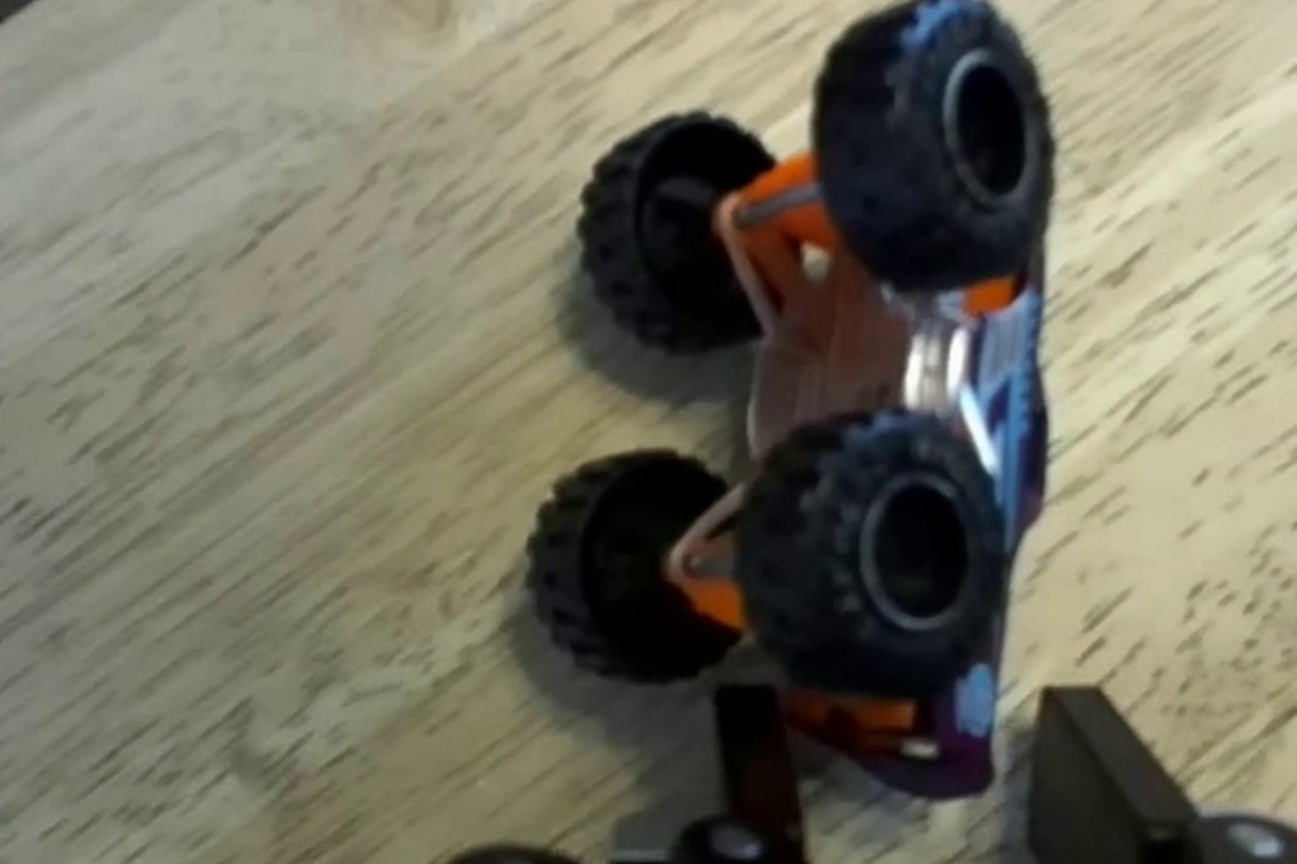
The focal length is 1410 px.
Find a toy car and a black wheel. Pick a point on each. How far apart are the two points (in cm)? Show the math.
Toy car: pixel (814, 532), depth ≈ 12.3 cm
Black wheel: pixel (926, 114), depth ≈ 12.7 cm
Offset in the image plane ≈ 3.9 cm
Depth offset = 12.7 − 12.3 = 0.4 cm
Distance = √(offset in the image plane² + depth offset²) = √(3.9² + 0.4²) = 3.9 cm
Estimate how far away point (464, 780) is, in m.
0.175
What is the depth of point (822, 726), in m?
0.160
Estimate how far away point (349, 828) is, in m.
0.174
